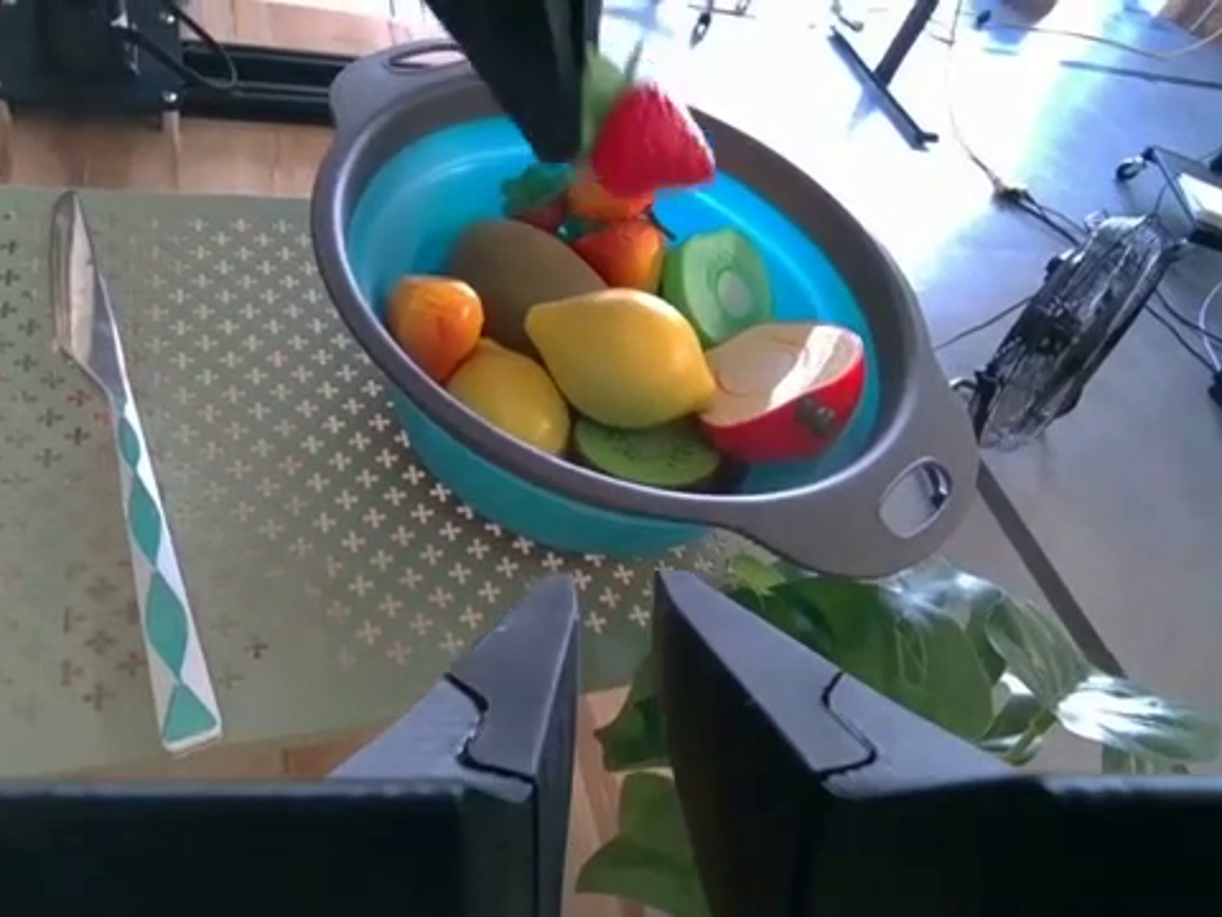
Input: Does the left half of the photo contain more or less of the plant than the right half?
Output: Less.
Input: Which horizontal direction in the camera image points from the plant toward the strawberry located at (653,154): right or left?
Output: Left.
